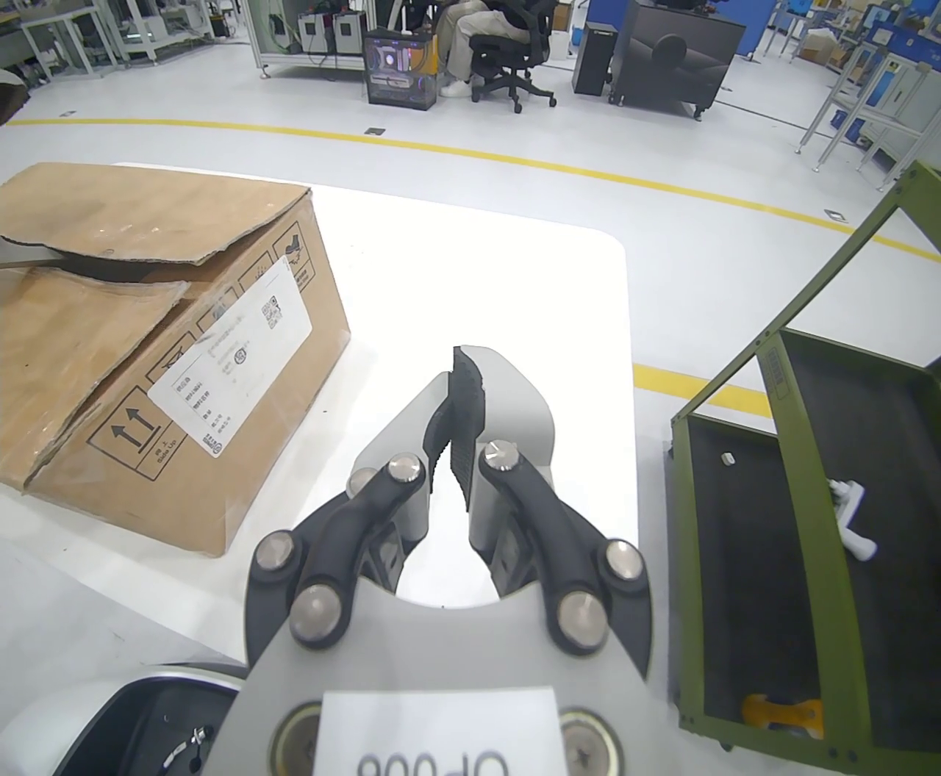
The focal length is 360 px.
Q1. Determine whether the white rectangular label or the green metal-framed cart is closer to the camera.
A1. white rectangular label

Q2. How long is the white rectangular label, measured along its longest visible side? (in inches) Just the number.
A2. 5.0

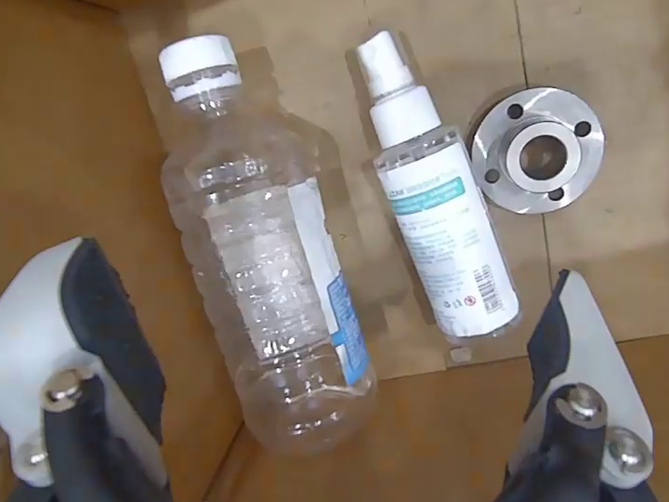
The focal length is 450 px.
Q3. How long is the spray bottle, measured along its longest visible side? (in inches) Just the number.
A3. 5.3

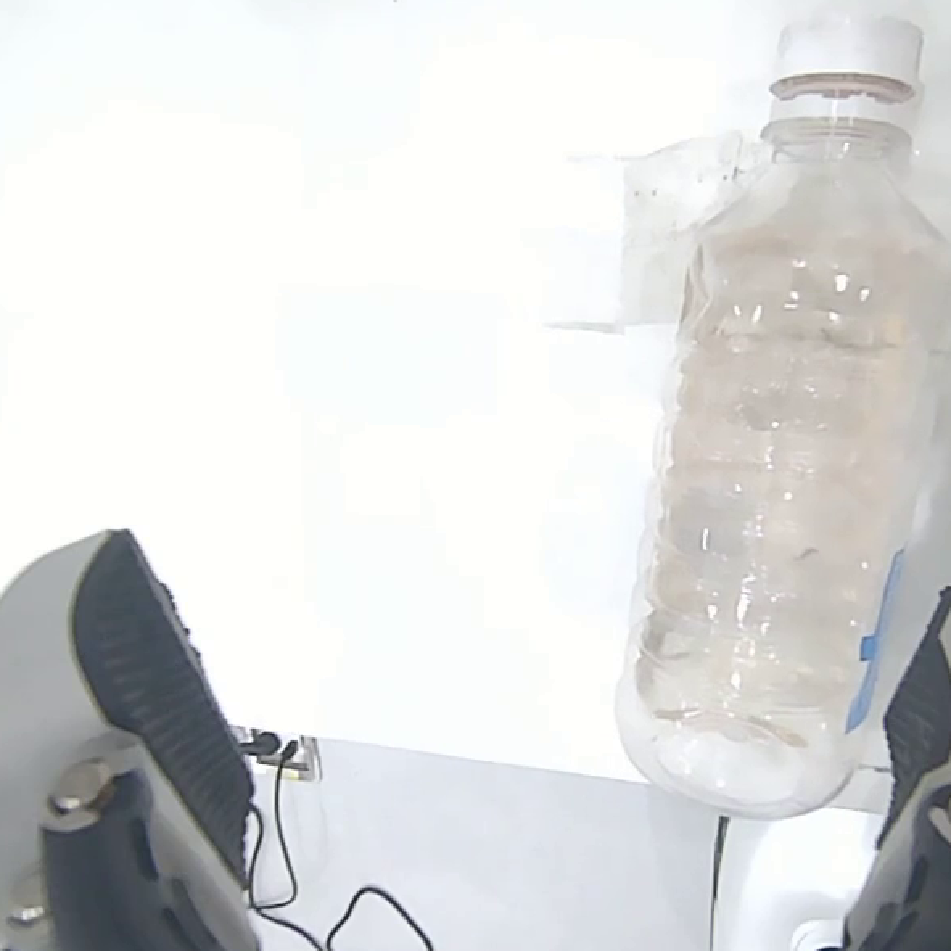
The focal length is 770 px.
Q4. How long is the white cap, measured along its longest visible side? (in inches) Just the number.
A4. 1.1

